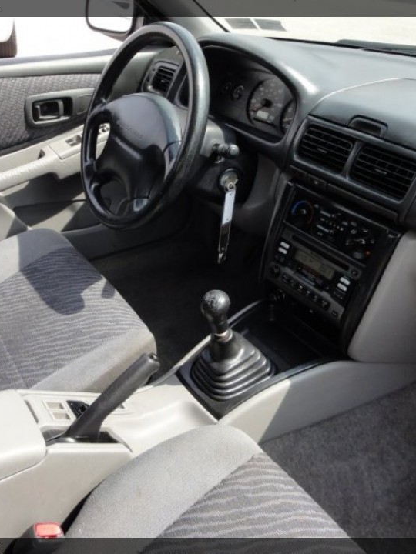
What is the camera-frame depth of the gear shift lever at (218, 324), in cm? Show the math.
Edges: (212, 290), (226, 360)
True span across the view ~ 16.5 cm
Apparent span = sqrt((226 - 212)**2 + (360 - 290)**2) = 71 px
Focal length ~ 560 px
Depth = focal length * true span / apparent span = 560 * 16.5 / 71 = 130.1 cm
